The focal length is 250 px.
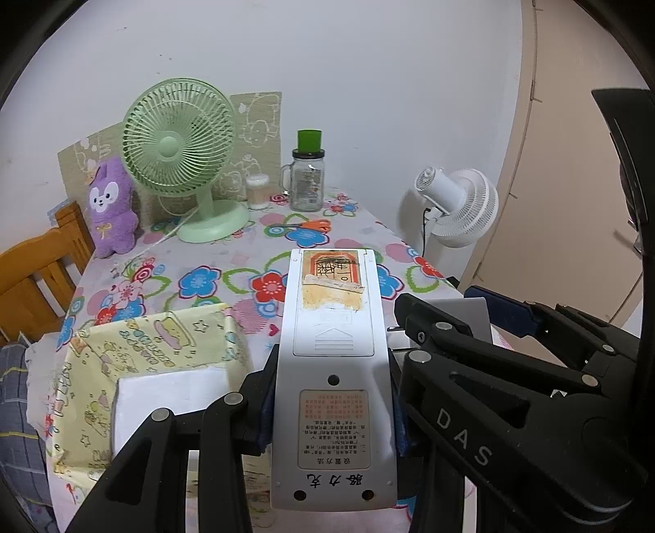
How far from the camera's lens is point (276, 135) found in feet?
1.753

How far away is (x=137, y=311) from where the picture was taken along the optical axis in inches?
12.25

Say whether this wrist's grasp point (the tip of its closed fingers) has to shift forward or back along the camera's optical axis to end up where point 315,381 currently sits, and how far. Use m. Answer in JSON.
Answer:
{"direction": "back", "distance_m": 0.043}

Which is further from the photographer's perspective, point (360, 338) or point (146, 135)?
point (146, 135)

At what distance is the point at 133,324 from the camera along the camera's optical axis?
7.22 inches

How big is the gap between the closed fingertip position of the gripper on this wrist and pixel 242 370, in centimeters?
9.0

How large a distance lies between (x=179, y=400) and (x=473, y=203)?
2.737 ft

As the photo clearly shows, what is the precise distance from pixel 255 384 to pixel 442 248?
4.132 ft

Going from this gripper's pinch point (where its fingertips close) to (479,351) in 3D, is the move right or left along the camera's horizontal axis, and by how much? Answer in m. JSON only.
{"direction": "right", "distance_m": 0.049}

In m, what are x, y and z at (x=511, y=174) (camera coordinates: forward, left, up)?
(0.876, -0.861, 0.531)

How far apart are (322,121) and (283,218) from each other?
0.296m

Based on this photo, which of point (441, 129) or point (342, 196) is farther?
point (441, 129)

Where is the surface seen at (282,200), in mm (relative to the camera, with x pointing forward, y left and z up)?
(605, 121, 218)

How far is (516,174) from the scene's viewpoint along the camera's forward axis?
0.849 meters

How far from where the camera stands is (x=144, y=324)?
188 mm

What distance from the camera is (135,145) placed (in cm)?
26.3

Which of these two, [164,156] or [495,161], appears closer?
[164,156]

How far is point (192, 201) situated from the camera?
0.542 metres

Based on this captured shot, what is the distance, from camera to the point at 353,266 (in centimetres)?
12.1

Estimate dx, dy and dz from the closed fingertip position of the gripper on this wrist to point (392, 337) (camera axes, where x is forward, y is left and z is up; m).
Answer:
(0.162, -0.075, -0.027)

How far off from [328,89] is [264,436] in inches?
27.53

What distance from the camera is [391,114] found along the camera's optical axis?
60.8 cm

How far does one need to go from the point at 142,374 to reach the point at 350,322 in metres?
0.268

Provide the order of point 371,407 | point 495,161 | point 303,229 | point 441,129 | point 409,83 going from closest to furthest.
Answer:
point 371,407
point 303,229
point 409,83
point 441,129
point 495,161

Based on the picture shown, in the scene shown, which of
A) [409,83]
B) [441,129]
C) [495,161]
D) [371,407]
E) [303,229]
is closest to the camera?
[371,407]

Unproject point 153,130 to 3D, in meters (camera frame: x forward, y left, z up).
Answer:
(0.255, 0.269, 0.237)
